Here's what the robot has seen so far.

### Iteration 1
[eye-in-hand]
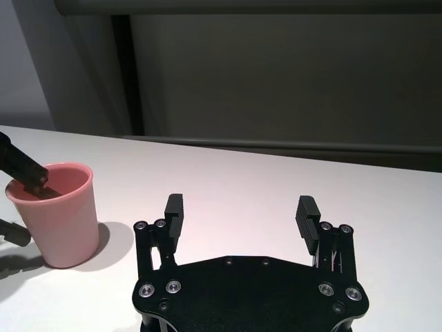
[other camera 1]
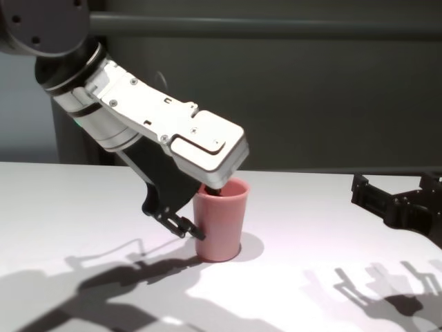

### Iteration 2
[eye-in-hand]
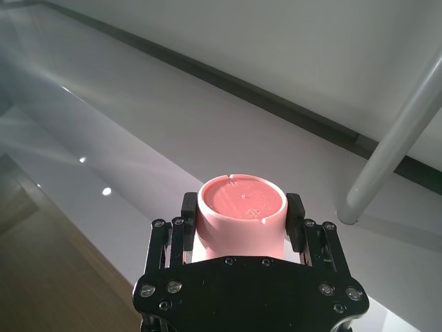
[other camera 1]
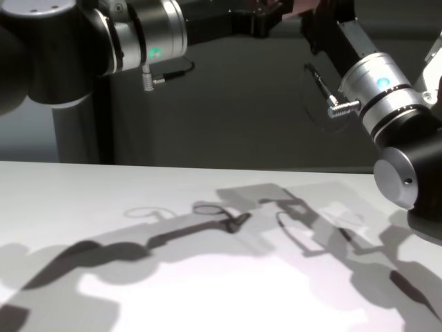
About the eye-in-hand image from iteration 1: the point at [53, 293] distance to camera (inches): 9.5
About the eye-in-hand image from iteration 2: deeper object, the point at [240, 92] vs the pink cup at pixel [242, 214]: point at [240, 92]
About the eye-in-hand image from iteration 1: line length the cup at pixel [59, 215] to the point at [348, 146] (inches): 28.4
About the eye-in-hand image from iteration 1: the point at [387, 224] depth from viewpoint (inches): 12.4
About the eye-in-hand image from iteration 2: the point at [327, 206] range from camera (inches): 25.9
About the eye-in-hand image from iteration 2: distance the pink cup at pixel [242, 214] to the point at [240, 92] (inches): 33.9
